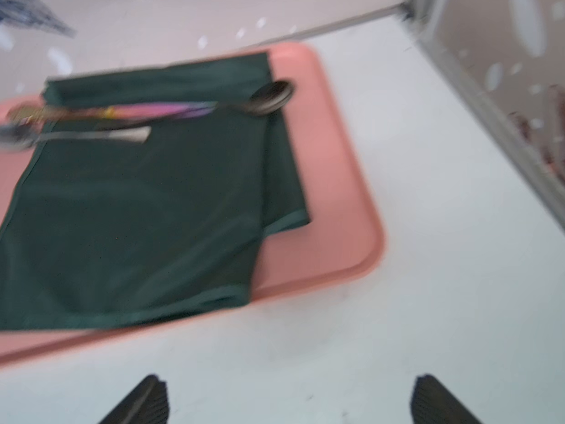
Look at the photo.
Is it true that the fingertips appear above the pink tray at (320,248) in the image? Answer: No.
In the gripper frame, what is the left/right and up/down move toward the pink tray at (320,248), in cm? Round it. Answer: Move the gripper 3 cm to the right and 5 cm down.
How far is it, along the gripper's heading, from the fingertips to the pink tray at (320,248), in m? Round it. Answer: Roughly 0.15 m.
